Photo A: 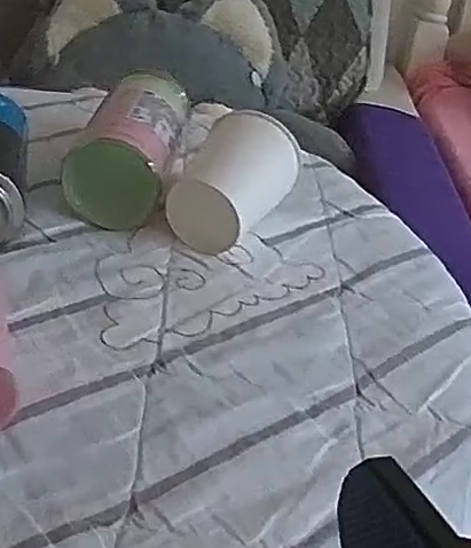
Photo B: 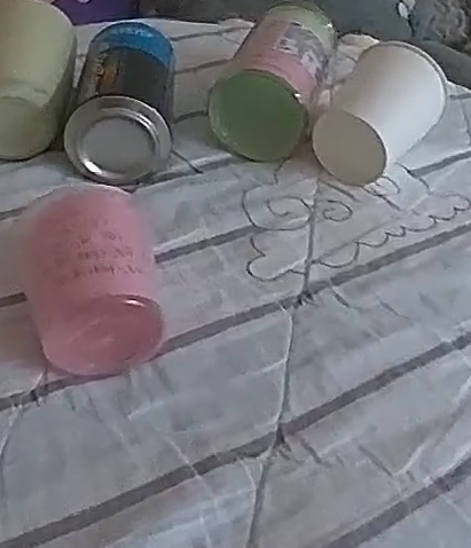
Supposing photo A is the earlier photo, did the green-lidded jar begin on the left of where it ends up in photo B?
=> Yes
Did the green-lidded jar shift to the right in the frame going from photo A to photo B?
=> Yes
